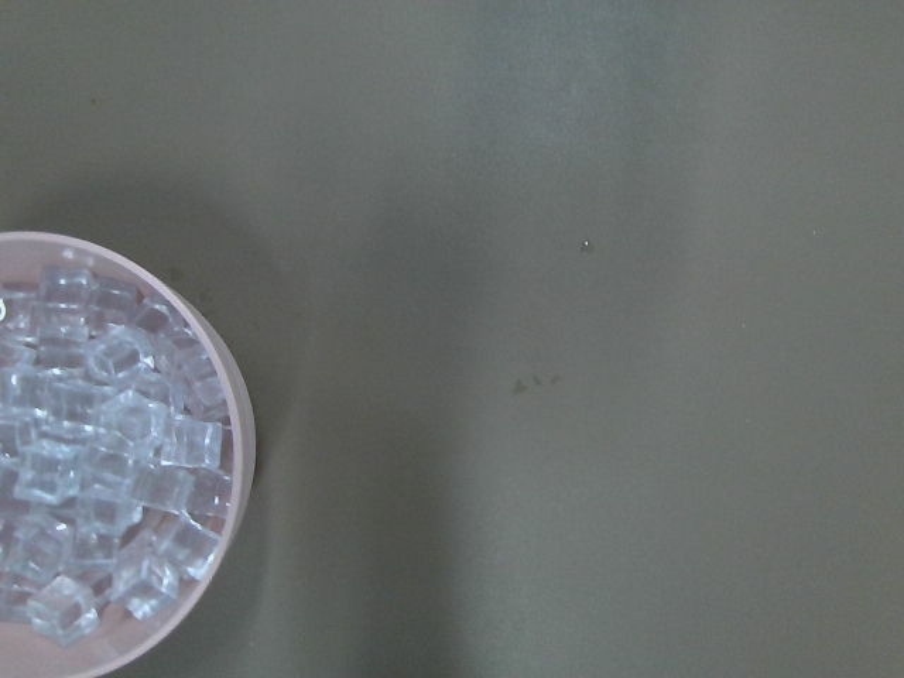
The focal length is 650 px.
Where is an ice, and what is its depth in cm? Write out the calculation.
Location: (61, 608)
Endpoints: (45, 587), (83, 637)
Size in pixels = √((83 - 45)² + (637 - 587)²) = 63 px
Physical size ≈ 3.0 cm
Depth = focal length × physical size / size in pixels = 650 × 3.0 / 63 = 31.0 cm
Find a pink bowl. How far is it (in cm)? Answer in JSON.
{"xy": [120, 639], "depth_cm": 30.4}
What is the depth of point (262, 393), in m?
0.377
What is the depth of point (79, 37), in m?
0.390
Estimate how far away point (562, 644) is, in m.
0.364
